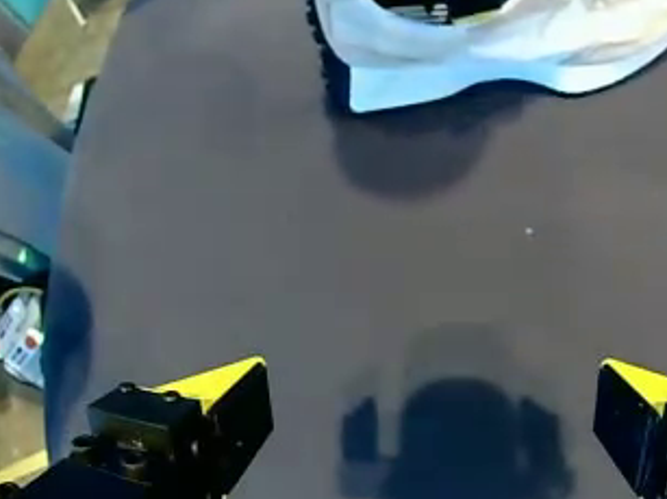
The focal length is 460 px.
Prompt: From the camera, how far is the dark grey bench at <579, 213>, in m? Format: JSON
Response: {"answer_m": 0.257}

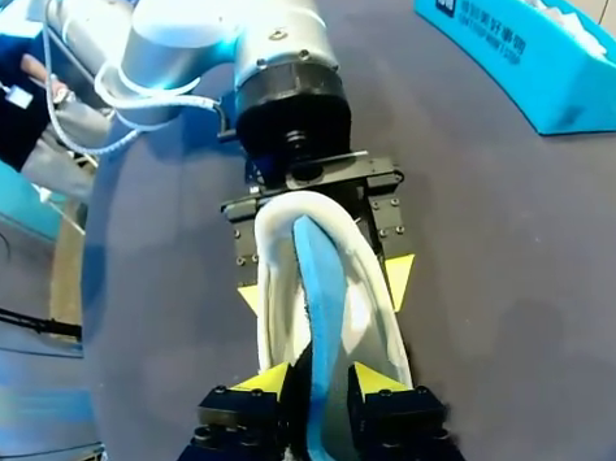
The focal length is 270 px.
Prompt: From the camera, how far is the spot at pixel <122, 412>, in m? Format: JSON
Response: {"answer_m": 0.208}

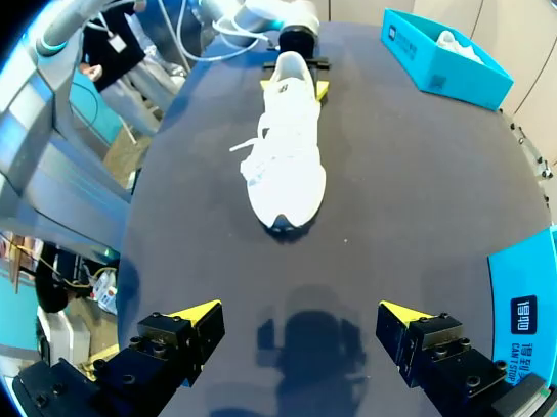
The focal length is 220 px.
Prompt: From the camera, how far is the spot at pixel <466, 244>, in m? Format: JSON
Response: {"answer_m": 0.234}

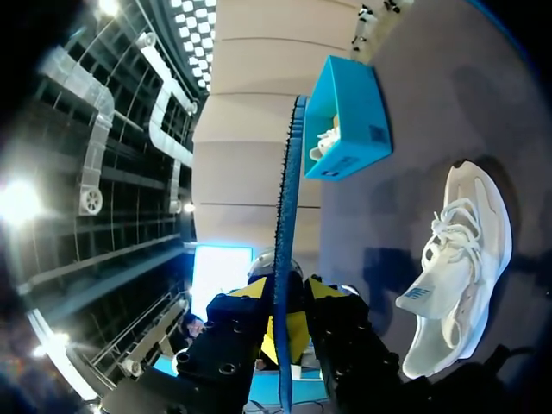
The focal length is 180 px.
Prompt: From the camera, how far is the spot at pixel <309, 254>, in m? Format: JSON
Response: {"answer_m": 2.101}

